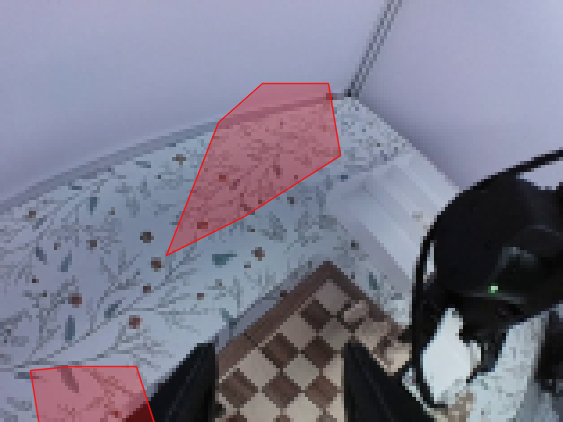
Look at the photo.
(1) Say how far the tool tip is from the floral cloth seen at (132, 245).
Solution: 29.7 cm
